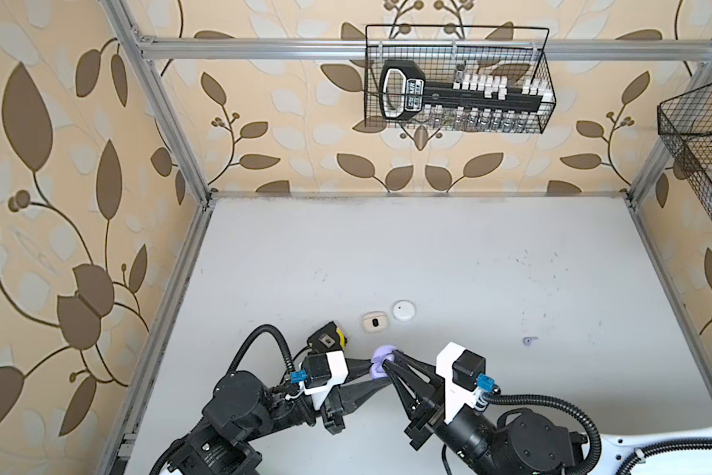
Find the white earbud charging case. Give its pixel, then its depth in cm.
(404, 310), 98.4 cm
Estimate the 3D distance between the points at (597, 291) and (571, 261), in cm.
9.3
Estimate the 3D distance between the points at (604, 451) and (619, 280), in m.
0.637
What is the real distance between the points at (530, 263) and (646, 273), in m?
0.269
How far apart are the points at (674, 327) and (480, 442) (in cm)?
69.1
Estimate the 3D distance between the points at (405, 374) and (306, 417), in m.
0.129
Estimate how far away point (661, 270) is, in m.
1.128
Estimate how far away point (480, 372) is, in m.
0.487
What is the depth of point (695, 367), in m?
0.915
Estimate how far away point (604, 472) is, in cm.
48.9
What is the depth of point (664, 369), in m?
0.903
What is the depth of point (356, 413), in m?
0.624
